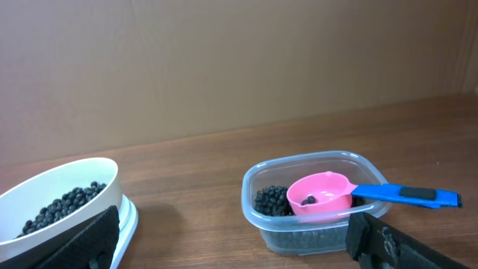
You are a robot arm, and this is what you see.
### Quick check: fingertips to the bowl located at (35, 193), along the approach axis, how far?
21.6 centimetres.

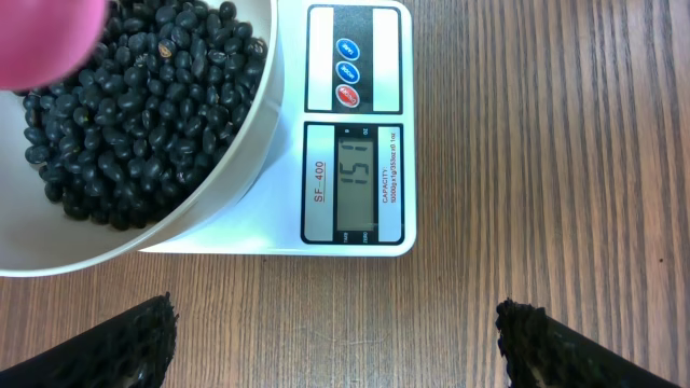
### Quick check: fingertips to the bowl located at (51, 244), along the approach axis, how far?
4.9 centimetres.

